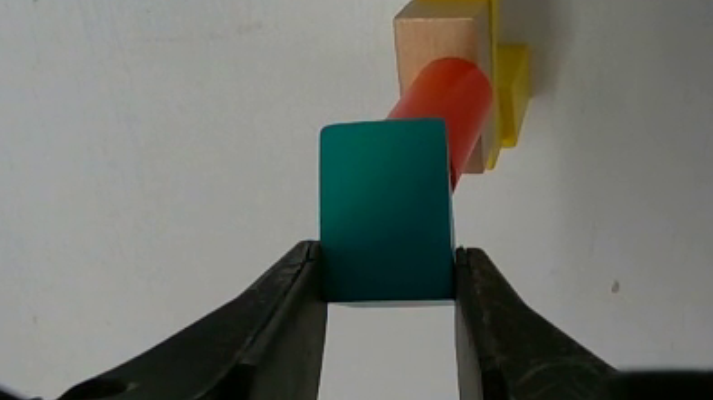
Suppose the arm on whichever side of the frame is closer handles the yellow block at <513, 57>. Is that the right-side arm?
Yes
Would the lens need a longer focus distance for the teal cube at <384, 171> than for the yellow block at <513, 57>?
No
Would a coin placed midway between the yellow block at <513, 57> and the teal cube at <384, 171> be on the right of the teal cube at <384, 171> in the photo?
Yes
